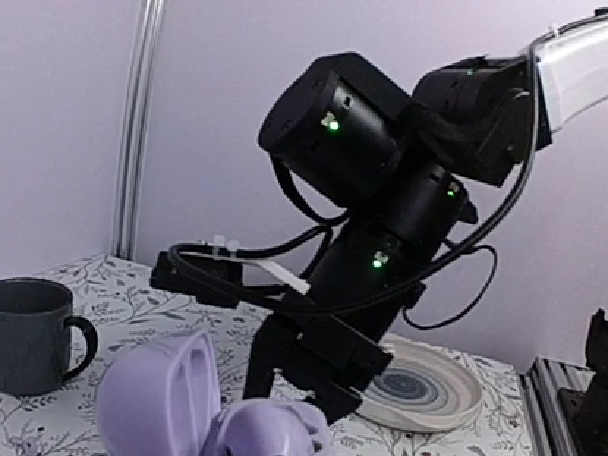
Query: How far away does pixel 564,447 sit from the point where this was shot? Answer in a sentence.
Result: The camera is separated from pixel 564,447 by 46.2 cm.
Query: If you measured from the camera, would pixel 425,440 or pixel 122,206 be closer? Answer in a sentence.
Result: In the depth comparison of pixel 425,440 and pixel 122,206, the closer one is pixel 425,440.
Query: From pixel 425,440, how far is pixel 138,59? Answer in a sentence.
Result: As the crow flies, pixel 425,440 to pixel 138,59 is 73.3 cm.
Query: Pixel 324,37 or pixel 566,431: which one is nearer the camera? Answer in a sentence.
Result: Comparing how far pixel 324,37 and pixel 566,431 are from the camera, the nearer is pixel 566,431.
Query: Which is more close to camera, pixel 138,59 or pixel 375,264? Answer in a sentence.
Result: Depth-wise, of pixel 138,59 and pixel 375,264, the nearer is pixel 375,264.
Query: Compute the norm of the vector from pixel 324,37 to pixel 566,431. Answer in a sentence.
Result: A straight line from pixel 324,37 to pixel 566,431 would be 63.6 cm long.
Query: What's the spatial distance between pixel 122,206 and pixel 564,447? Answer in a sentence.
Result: Pixel 122,206 and pixel 564,447 sit about 77.7 cm from each other.
